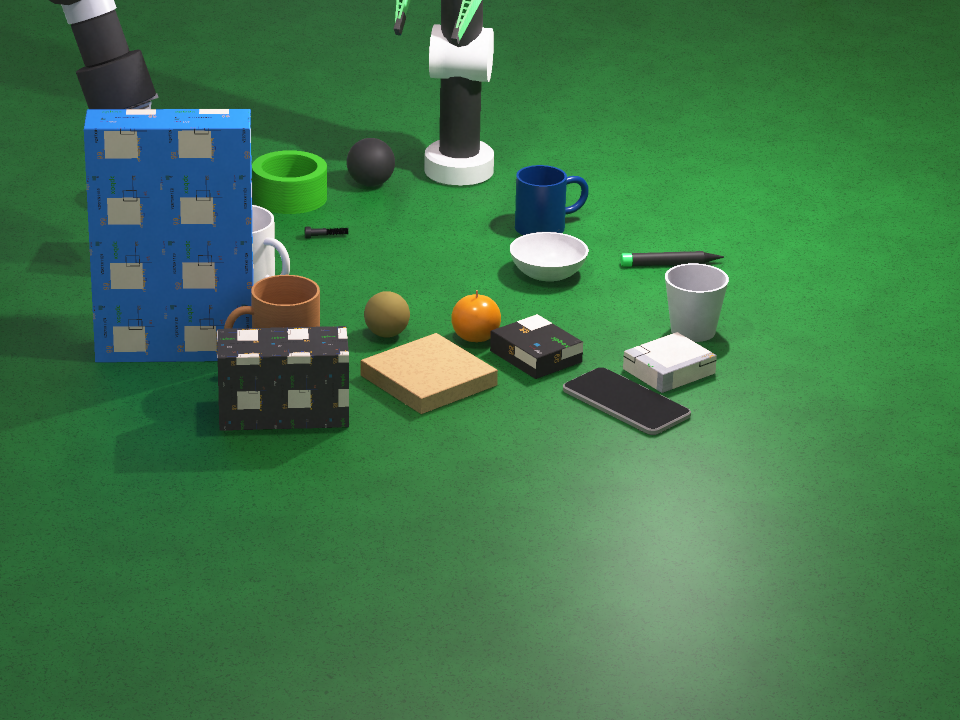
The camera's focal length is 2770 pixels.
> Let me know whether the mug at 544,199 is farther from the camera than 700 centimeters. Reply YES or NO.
NO.
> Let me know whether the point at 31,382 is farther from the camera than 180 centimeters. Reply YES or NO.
YES.
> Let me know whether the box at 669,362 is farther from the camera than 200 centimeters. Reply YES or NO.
YES.
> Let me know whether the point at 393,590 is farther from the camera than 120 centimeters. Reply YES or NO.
YES.
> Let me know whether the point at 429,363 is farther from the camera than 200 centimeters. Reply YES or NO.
YES.
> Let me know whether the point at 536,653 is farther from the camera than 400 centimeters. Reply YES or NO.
NO.
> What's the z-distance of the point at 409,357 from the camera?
The distance between the camera and the point at 409,357 comes out to 334 centimeters.
